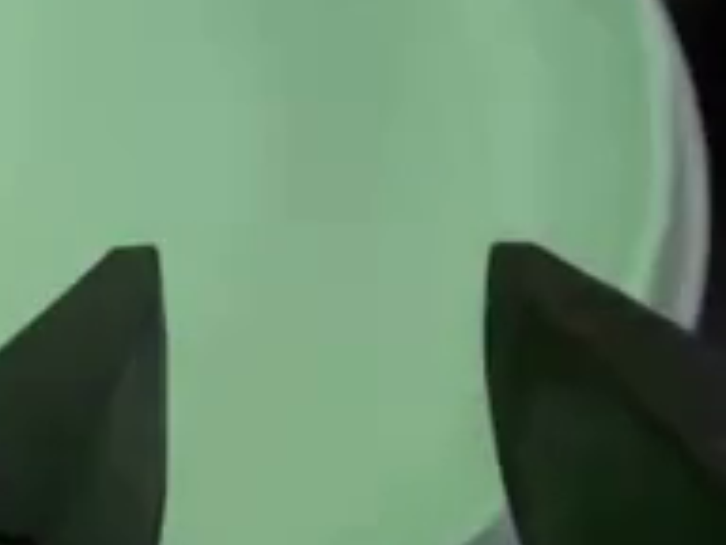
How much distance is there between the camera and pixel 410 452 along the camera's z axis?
185 millimetres

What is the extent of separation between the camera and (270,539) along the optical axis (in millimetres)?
175

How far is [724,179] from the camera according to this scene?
0.285m

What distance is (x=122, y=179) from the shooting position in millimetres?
218

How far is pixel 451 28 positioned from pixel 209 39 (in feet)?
0.156

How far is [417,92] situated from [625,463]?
0.518ft

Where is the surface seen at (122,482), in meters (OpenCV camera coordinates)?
(-0.016, 0.014, 0.083)

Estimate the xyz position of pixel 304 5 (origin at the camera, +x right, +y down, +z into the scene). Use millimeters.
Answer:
(-12, -54, 245)

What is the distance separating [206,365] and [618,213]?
0.235ft

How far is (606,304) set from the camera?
95mm

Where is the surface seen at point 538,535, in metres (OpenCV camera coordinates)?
(0.013, 0.019, 0.097)

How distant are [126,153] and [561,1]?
8.6 centimetres

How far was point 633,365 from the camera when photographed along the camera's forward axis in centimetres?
8.4

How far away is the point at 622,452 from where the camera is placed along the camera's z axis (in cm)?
8.2

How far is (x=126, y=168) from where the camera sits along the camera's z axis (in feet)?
0.720

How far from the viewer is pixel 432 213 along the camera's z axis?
8.59 inches
